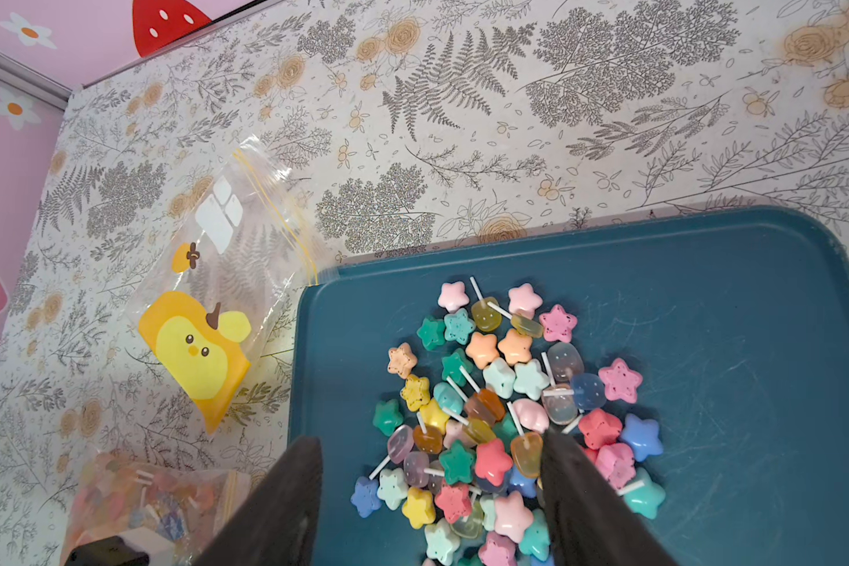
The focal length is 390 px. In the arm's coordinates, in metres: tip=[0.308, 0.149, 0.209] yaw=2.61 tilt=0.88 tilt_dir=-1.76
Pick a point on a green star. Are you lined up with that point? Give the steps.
Green star: pixel (456, 459)
Spot straight below the gripper: (533, 419)
Error right in the image ≈ -0.049 m
Error up in the image ≈ -0.023 m
Image right, in the arm's axes = (cos(yaw), sin(yaw)) = (cos(2.61), sin(2.61)) = (-0.862, 0.507)
Image up, in the arm's axes = (-sin(yaw), cos(yaw)) = (-0.507, -0.862)
Move = error right · image right + error up · image up = -0.049 · (-0.862, 0.507) + (-0.023) · (-0.507, -0.862) = (0.054, -0.005) m
Target = tip + move = (0.308, 0.149) + (0.054, -0.005) = (0.362, 0.144) m
Distance to move = √(0.054² + (-0.005)²) = 0.054 m
Lined up (within 0.02 m)? 0.054 ≥ 0.02, so no
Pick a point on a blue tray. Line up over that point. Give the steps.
Blue tray: pixel (723, 297)
Spot straight below the gripper: (533, 419)
Error right in the image ≈ 0.118 m
Error up in the image ≈ 0.068 m
Image right, in the arm's axes = (cos(yaw), sin(yaw)) = (cos(2.61), sin(2.61)) = (-0.862, 0.507)
Image up, in the arm's axes = (-sin(yaw), cos(yaw)) = (-0.507, -0.862)
Move = error right · image right + error up · image up = 0.118 · (-0.862, 0.507) + 0.068 · (-0.507, -0.862) = (-0.136, 0.001) m
Target = tip + move = (0.308, 0.149) + (-0.136, 0.001) = (0.172, 0.150) m
Distance to move = √((-0.136)² + 0.001²) = 0.136 m
Lined up before moving (within 0.02 m)? 0.136 ≥ 0.02, so no
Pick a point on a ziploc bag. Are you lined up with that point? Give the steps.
Ziploc bag: pixel (248, 249)
Spot straight below the gripper: (533, 419)
Error right in the image ≈ -0.290 m
Error up in the image ≈ 0.145 m
Image right, in the arm's axes = (cos(yaw), sin(yaw)) = (cos(2.61), sin(2.61)) = (-0.862, 0.507)
Image up, in the arm's axes = (-sin(yaw), cos(yaw)) = (-0.507, -0.862)
Move = error right · image right + error up · image up = -0.290 · (-0.862, 0.507) + 0.145 · (-0.507, -0.862) = (0.176, -0.272) m
Target = tip + move = (0.308, 0.149) + (0.176, -0.272) = (0.484, -0.123) m
Distance to move = √(0.176² + (-0.272)²) = 0.324 m
Lined up (within 0.02 m)? 0.324 ≥ 0.02, so no
